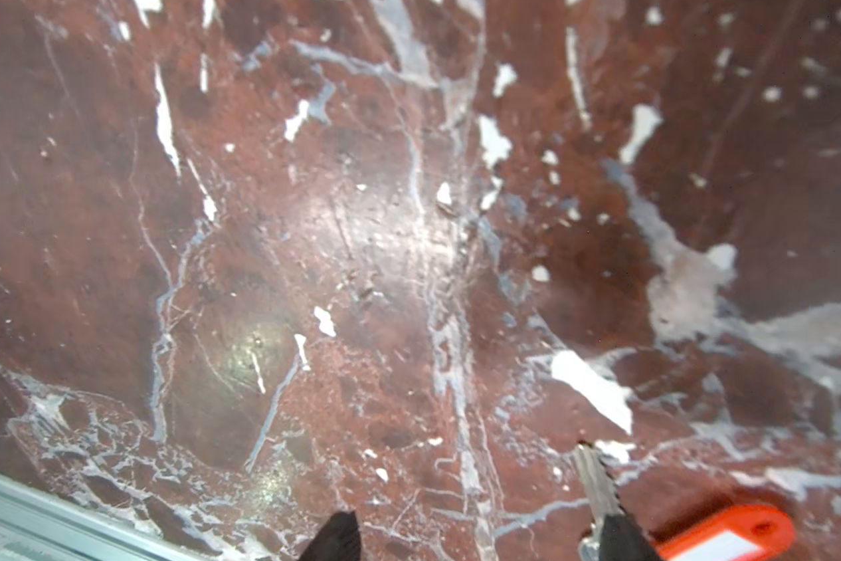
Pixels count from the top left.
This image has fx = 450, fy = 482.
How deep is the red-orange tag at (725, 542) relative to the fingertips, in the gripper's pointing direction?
0.5 inches.
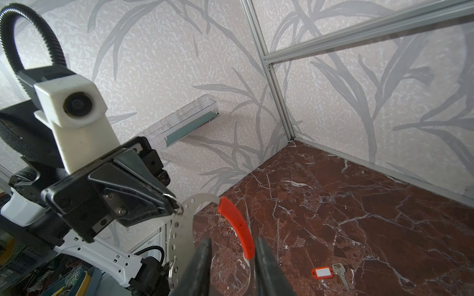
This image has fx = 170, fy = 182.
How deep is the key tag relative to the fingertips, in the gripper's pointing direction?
6.5 inches.
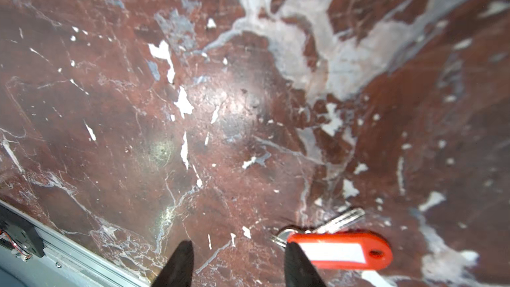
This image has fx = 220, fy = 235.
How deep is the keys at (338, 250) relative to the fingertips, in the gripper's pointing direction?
0.4 inches.
